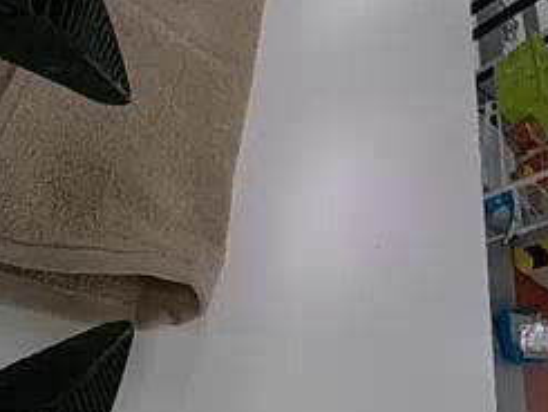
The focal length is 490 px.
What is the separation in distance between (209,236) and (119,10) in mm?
160

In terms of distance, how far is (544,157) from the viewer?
1.667 meters

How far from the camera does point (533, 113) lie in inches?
68.48

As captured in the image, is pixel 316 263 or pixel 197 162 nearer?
pixel 197 162

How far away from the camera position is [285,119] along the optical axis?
402 millimetres

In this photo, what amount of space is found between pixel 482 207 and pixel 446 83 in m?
0.170

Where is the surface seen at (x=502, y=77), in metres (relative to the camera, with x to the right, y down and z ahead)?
(0.920, -0.520, 1.880)

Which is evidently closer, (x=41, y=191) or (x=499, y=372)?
(x=41, y=191)

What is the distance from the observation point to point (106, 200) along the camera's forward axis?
279 mm

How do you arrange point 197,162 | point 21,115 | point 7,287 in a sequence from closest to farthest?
1. point 7,287
2. point 21,115
3. point 197,162

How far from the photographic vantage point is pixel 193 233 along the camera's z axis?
30.8 centimetres

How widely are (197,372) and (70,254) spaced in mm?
99

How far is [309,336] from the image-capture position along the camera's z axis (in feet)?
1.119

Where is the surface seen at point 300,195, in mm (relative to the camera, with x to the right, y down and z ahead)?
(22, -8, 383)

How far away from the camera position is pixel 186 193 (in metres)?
0.317

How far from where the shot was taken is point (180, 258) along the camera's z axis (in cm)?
27.3

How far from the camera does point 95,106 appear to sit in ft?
0.976

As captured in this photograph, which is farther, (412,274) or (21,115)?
(412,274)

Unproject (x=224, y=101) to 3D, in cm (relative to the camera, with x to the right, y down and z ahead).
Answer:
(-3.5, -7.7, 36.3)

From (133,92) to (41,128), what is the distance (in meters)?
0.065

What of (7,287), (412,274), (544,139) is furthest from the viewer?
(544,139)

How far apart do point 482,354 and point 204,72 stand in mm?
369

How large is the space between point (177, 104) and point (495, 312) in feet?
6.731
